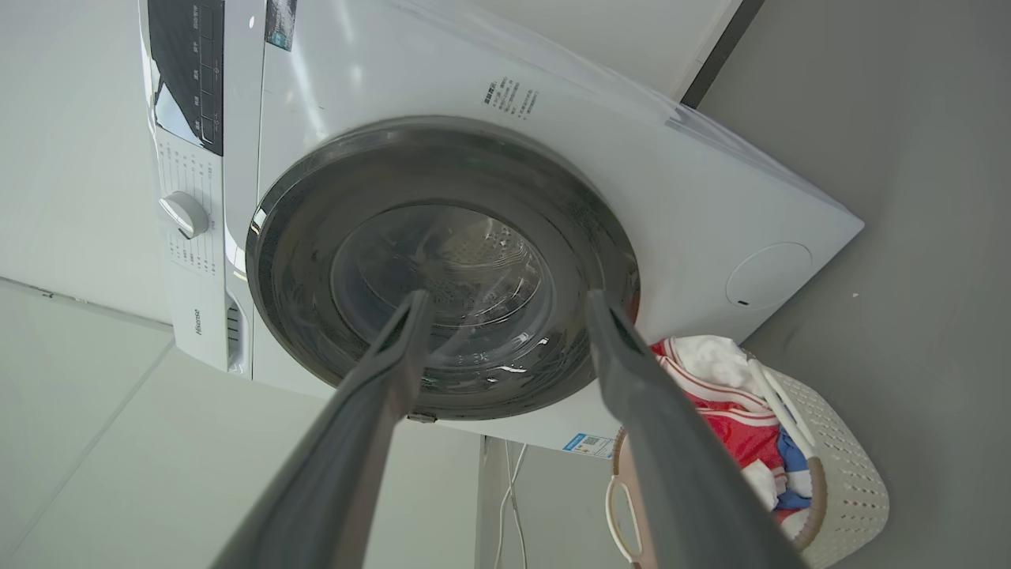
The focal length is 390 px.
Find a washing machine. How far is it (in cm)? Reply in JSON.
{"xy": [401, 152], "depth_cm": 36.1}
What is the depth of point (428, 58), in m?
0.35
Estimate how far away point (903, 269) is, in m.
0.45
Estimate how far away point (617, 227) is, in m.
0.41
